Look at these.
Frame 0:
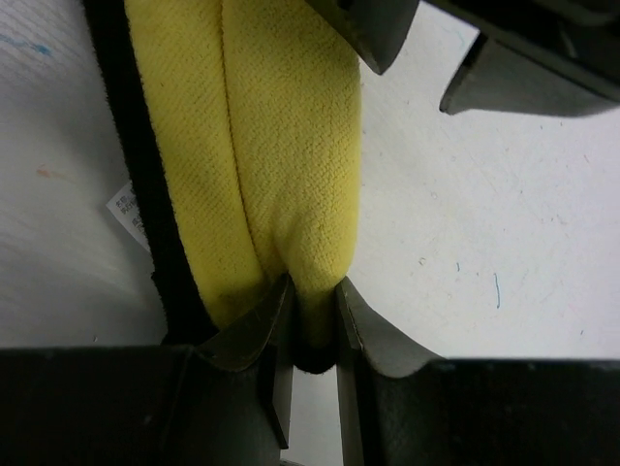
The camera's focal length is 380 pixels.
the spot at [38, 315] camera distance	5 in
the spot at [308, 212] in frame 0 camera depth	5 in
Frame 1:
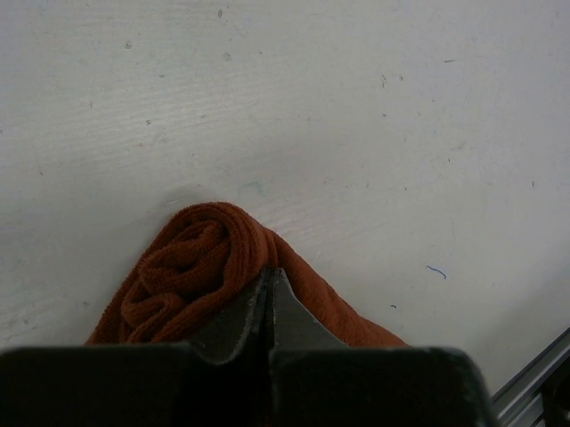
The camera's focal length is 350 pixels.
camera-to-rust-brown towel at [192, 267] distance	5 in
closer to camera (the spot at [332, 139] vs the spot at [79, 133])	The spot at [79, 133]
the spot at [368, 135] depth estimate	8 in
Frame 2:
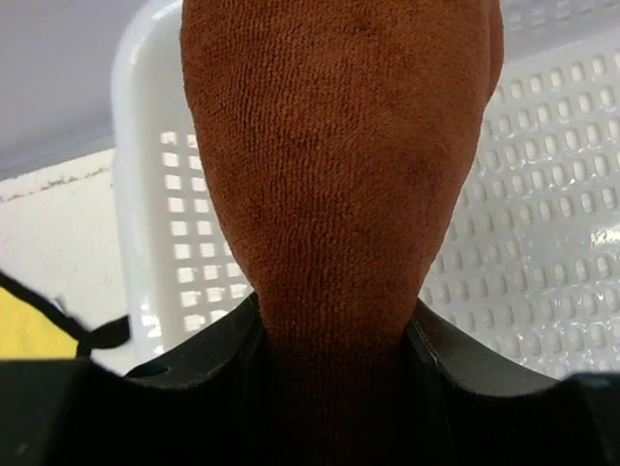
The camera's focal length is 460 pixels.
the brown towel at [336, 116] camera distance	4 in
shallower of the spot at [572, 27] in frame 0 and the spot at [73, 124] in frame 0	The spot at [572, 27] in frame 0
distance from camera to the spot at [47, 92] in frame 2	11 in
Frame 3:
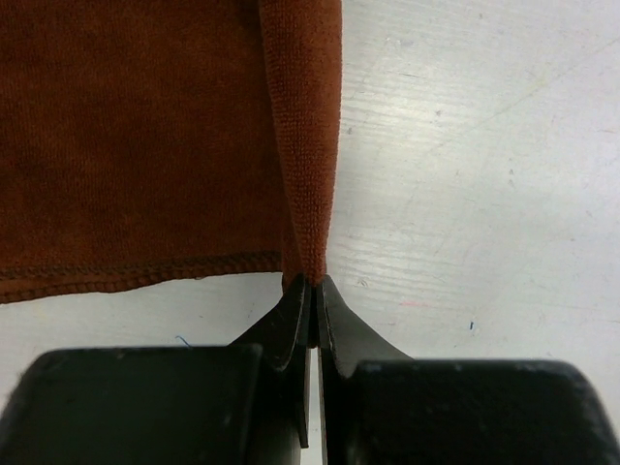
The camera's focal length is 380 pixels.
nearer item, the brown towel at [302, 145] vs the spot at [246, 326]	The brown towel at [302, 145]
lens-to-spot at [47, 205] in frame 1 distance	5 in
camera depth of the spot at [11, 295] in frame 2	15 in
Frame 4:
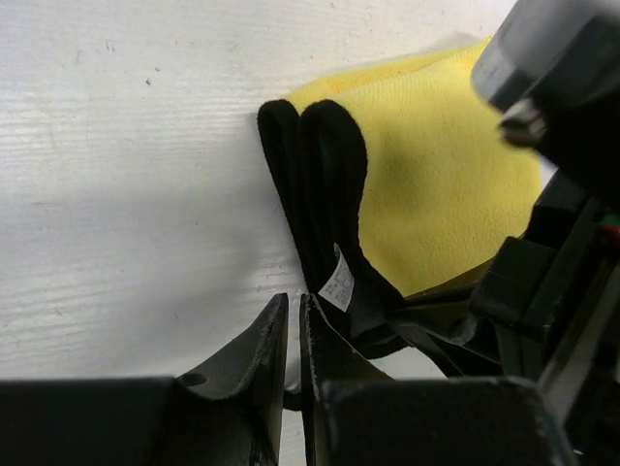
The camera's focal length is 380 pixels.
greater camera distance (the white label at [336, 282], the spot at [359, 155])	The white label at [336, 282]
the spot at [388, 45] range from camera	8 in
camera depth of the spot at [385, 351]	9 in
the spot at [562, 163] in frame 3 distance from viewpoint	7 in
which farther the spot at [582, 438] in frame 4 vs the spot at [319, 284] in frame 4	The spot at [319, 284] in frame 4
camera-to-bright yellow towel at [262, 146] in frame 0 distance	5 in
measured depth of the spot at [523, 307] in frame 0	10 in
